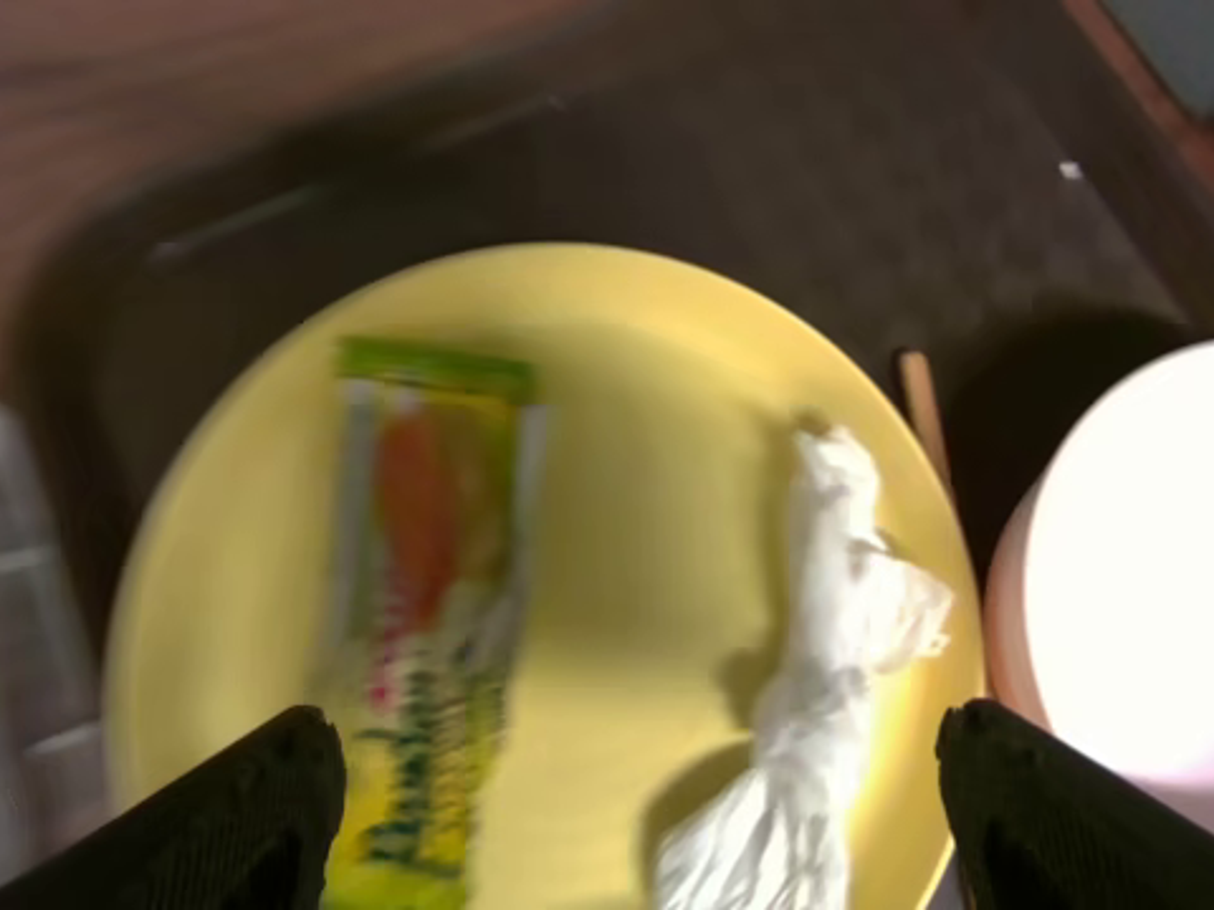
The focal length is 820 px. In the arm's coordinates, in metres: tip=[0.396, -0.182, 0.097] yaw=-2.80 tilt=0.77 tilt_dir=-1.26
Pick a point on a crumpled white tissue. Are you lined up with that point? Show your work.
Crumpled white tissue: pixel (830, 655)
Spot straight below the gripper: (615, 734)
Gap right in the image ≈ 0.045 m
Gap up in the image ≈ 0.016 m
Image right, in the arm's axes = (cos(yaw), sin(yaw)) = (cos(-2.80), sin(-2.80)) = (-0.942, -0.335)
Image up, in the arm's axes = (-sin(yaw), cos(yaw)) = (0.335, -0.942)
Move = gap right × image right + gap up × image up = 0.045 × (-0.942, -0.335) + 0.016 × (0.335, -0.942) = (-0.037, -0.030) m
Goal = tip + move = (0.396, -0.182) + (-0.037, -0.030) = (0.359, -0.212) m
Distance to move = √((-0.037)² + (-0.030)²) = 0.048 m
Lined up (within 0.02 m)? 0.048 ≥ 0.02, so no
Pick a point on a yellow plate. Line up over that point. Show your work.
Yellow plate: pixel (628, 382)
Spot straight below the gripper: (615, 734)
Gap right in the image ≈ 0.002 m
Gap up in the image ≈ 0.085 m
Image right, in the arm's axes = (cos(yaw), sin(yaw)) = (cos(-2.80), sin(-2.80)) = (-0.942, -0.335)
Image up, in the arm's axes = (-sin(yaw), cos(yaw)) = (0.335, -0.942)
Move = gap right × image right + gap up × image up = 0.002 × (-0.942, -0.335) + 0.085 × (0.335, -0.942) = (0.027, -0.081) m
Goal = tip + move = (0.396, -0.182) + (0.027, -0.081) = (0.423, -0.263) m
Distance to move = √(0.027² + (-0.081)²) = 0.085 m
Already lined up (within 0.02 m)? 0.085 ≥ 0.02, so no
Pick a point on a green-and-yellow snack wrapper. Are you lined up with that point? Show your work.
Green-and-yellow snack wrapper: pixel (426, 633)
Spot straight below the gripper: (615, 734)
Gap right in the image ≈ -0.043 m
Gap up in the image ≈ 0.022 m
Image right, in the arm's axes = (cos(yaw), sin(yaw)) = (cos(-2.80), sin(-2.80)) = (-0.942, -0.335)
Image up, in the arm's axes = (-sin(yaw), cos(yaw)) = (0.335, -0.942)
Move = gap right × image right + gap up × image up = -0.043 × (-0.942, -0.335) + 0.022 × (0.335, -0.942) = (0.048, -0.006) m
Goal = tip + move = (0.396, -0.182) + (0.048, -0.006) = (0.444, -0.188) m
Distance to move = √(0.048² + (-0.006)²) = 0.048 m
Lined up (within 0.02 m)? 0.048 ≥ 0.02, so no
